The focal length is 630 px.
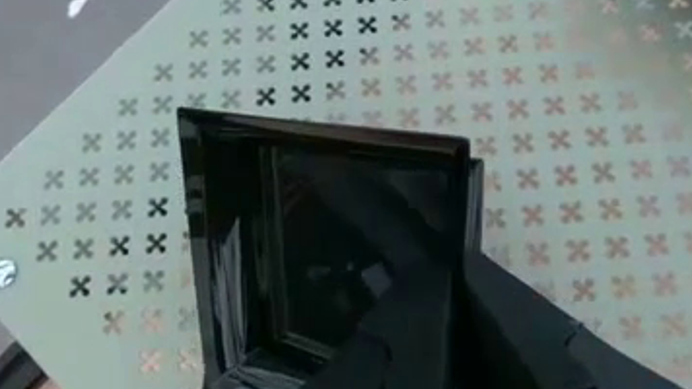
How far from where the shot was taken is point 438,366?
67 millimetres

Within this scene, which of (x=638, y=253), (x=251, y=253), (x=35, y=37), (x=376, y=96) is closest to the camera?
(x=251, y=253)

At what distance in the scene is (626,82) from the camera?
7.51 inches

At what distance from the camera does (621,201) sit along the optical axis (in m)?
0.181

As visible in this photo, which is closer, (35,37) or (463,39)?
(463,39)

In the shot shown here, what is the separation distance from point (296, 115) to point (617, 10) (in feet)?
0.360

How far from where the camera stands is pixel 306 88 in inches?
8.01

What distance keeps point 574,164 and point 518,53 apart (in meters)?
0.040

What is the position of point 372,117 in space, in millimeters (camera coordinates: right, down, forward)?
(8, -24, 197)

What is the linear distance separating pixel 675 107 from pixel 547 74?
40mm

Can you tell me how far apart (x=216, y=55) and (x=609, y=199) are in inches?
5.20

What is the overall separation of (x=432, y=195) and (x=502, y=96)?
90 mm

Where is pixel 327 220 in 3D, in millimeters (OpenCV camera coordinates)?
(-4, 5, 128)

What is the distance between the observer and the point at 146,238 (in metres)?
0.196

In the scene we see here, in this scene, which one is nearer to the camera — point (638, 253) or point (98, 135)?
point (638, 253)

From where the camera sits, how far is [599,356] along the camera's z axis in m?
0.066

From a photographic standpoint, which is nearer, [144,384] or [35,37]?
[144,384]

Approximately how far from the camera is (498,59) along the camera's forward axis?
198 mm

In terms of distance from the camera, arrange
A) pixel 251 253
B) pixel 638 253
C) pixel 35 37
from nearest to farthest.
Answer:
pixel 251 253, pixel 638 253, pixel 35 37

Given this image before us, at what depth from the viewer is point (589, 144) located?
187 mm

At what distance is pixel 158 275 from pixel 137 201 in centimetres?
2.4

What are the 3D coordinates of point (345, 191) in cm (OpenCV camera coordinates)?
(0.0, -0.1, 12.5)

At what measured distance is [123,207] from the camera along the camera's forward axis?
199 mm
